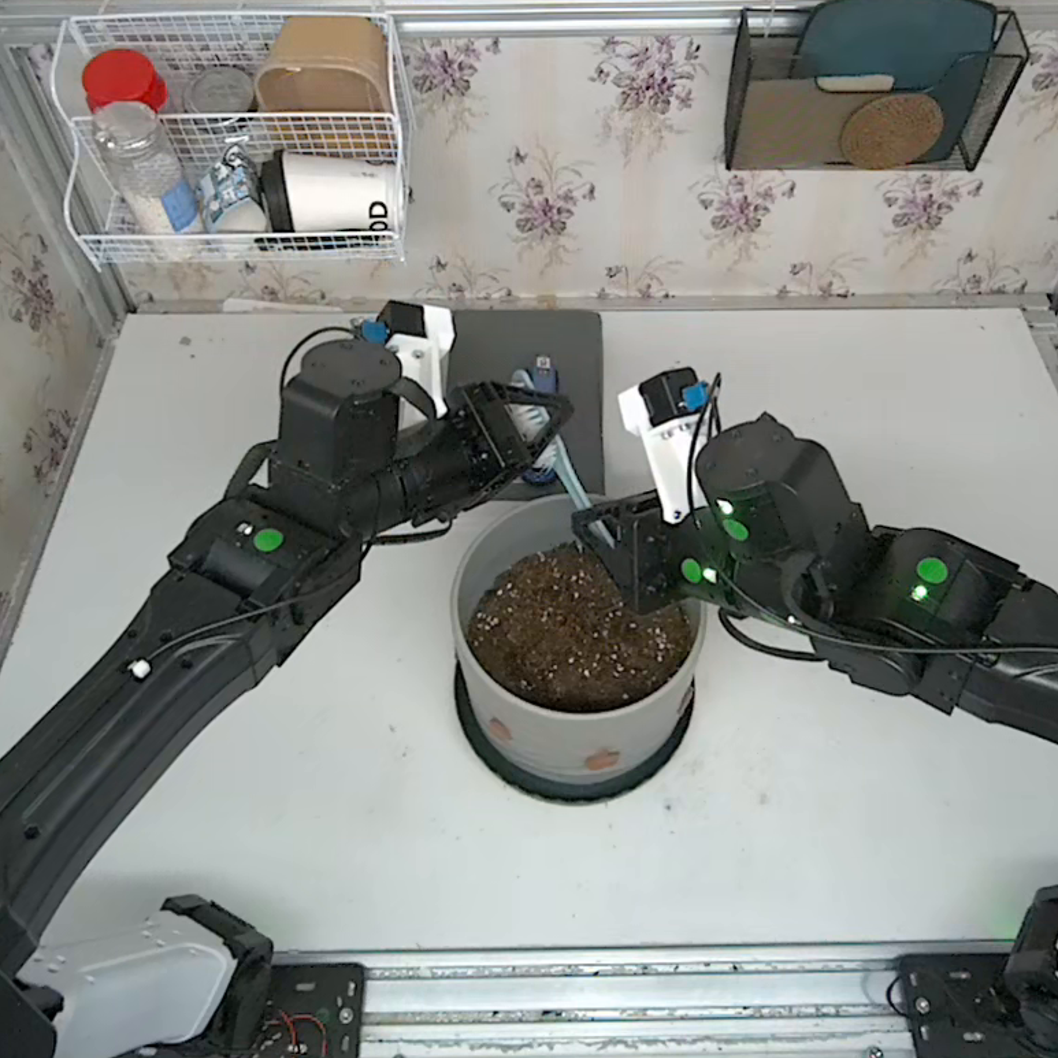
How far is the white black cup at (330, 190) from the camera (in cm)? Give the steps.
Endpoints: (263, 190), (397, 190)
True size ≈ 12.2 cm
Size in the image = 397 - 263 = 134 px
Focal length ≈ 1000 px
Distance = focal length · true size / size in the image = 1000 · 12.2 / 134 = 91.0 cm
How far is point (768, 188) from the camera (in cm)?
116.3
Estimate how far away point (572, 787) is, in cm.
83.6
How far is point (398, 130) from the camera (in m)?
0.942
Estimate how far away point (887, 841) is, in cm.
83.5
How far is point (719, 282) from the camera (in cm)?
125.3
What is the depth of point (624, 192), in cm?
116.3
